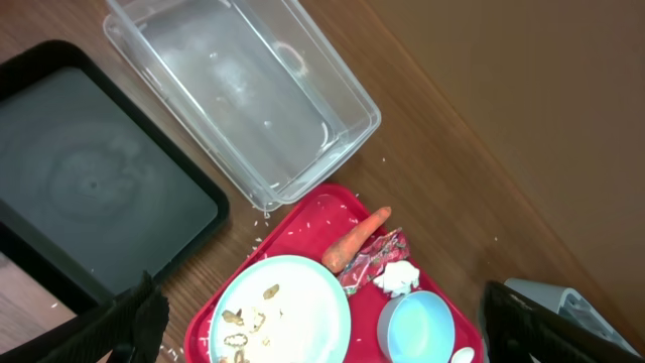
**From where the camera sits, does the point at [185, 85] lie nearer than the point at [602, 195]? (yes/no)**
yes

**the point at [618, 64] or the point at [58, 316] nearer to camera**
the point at [58, 316]

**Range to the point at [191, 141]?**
42.2 cm

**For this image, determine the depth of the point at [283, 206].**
45.6 cm

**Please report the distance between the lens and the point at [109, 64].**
39.9 cm

